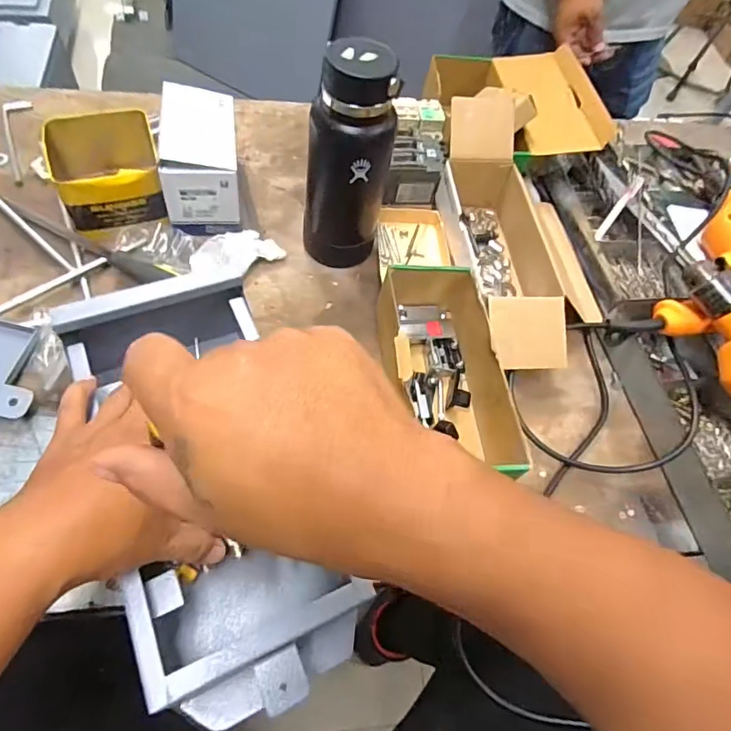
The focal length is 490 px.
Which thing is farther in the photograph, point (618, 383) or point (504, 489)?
point (618, 383)

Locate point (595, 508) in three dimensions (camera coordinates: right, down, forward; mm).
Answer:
(232, 144, 516)

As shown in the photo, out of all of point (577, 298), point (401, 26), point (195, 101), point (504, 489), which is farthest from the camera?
point (401, 26)

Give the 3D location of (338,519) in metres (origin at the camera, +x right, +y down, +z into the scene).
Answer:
(-0.010, 0.056, 0.182)

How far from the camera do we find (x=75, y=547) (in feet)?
0.919

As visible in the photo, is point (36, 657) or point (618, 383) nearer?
point (36, 657)

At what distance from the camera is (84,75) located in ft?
7.226

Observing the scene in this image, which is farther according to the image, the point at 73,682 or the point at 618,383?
the point at 618,383

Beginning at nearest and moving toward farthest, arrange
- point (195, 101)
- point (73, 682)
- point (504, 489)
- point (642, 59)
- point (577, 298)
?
1. point (504, 489)
2. point (73, 682)
3. point (195, 101)
4. point (577, 298)
5. point (642, 59)

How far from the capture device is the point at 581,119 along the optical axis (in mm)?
686

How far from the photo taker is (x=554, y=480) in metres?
0.515

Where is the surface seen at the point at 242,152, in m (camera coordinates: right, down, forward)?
(-0.178, -0.308, 0.691)

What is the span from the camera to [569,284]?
0.637 metres

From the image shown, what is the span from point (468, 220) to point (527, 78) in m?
0.270

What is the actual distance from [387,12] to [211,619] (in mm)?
1995

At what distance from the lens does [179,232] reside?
59.4cm

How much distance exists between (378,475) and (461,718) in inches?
17.96

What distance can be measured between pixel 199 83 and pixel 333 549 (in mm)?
2243

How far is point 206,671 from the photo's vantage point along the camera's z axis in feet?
1.017

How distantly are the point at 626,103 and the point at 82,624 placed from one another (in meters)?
1.215

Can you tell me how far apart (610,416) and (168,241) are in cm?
55.4

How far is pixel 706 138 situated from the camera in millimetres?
887

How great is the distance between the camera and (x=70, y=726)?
46.5 cm
